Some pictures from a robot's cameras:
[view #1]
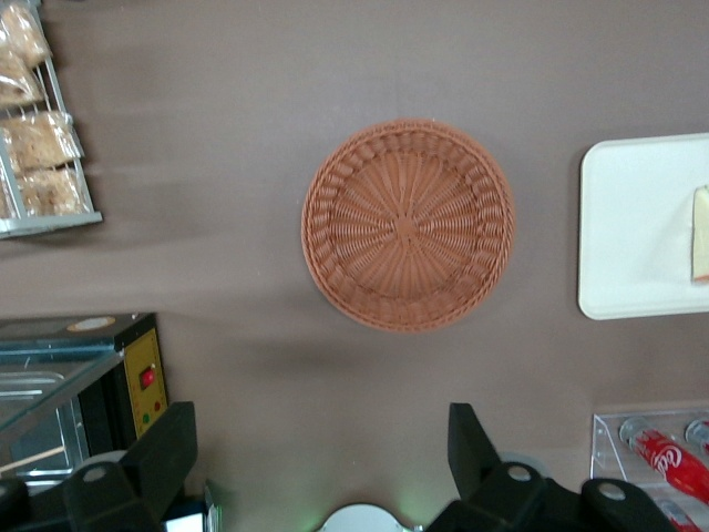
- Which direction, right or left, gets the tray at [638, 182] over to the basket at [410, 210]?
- Left.
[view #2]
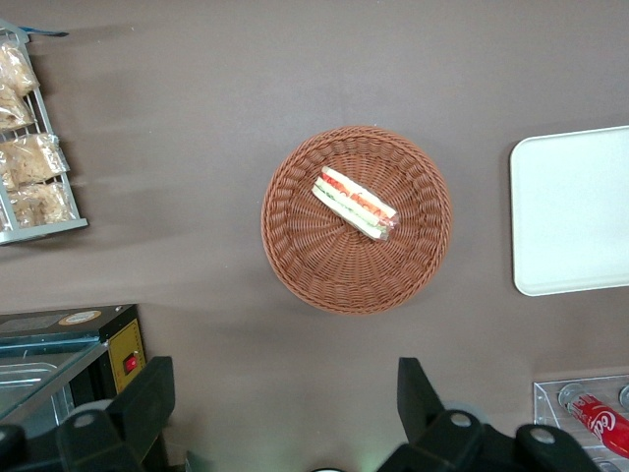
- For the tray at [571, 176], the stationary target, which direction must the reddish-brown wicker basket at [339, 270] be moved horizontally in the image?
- Right.
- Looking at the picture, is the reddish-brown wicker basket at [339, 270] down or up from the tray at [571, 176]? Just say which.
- Down.
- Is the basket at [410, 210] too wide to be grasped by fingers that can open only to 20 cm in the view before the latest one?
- Yep.
